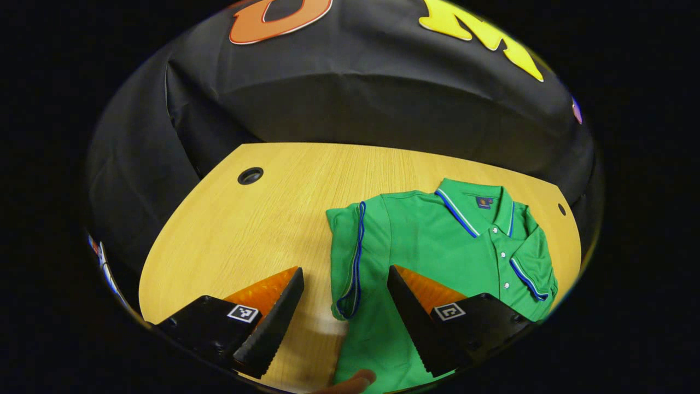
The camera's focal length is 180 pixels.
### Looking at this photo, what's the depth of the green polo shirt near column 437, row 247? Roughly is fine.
19 centimetres.

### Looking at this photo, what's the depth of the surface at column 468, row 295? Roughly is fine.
13 centimetres.

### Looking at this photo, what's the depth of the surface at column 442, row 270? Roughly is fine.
16 centimetres.

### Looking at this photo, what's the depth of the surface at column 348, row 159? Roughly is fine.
32 centimetres.

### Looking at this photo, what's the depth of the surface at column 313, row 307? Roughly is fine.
14 centimetres.

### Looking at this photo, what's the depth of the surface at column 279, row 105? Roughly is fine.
29 centimetres.

